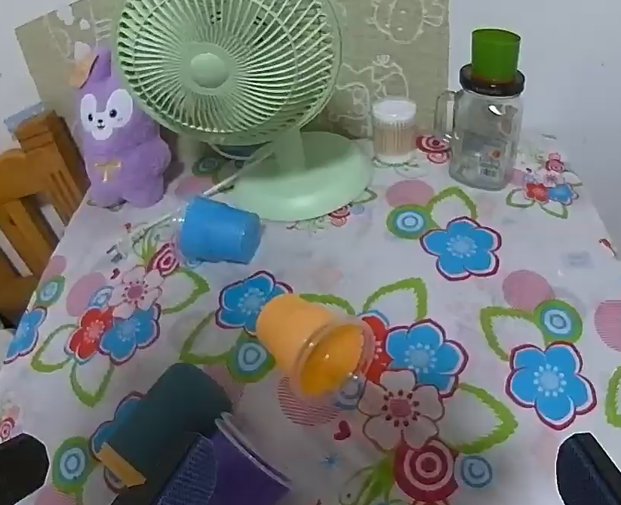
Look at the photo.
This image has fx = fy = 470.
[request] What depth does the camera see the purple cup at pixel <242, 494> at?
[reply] about 27.6 centimeters
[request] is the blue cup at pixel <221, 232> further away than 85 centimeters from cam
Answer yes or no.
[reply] no
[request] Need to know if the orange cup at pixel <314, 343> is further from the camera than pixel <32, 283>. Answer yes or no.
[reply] no
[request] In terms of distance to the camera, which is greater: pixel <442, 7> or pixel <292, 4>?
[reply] pixel <442, 7>
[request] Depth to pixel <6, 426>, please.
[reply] about 40.4 centimeters
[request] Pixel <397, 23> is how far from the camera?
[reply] about 53.9 centimeters
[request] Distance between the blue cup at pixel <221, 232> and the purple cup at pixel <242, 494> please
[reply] about 27.3 centimeters
